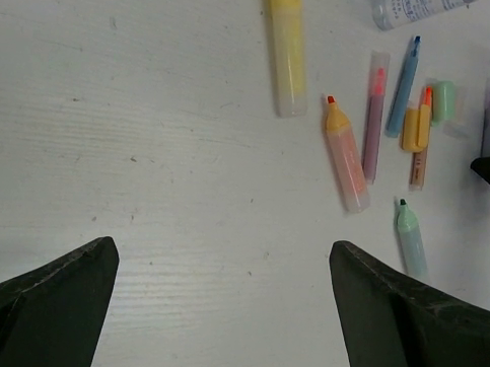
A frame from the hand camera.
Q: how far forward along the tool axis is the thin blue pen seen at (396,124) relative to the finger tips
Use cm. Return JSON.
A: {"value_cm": 21.3}
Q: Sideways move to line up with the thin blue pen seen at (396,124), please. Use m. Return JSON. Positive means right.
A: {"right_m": 0.154}
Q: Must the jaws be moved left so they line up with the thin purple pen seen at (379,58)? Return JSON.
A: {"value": false}
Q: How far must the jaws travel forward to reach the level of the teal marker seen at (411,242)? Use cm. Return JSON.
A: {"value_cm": 13.9}
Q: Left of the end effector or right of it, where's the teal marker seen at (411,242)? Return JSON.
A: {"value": "right"}
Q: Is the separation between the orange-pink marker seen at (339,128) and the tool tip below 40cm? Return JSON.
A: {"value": true}
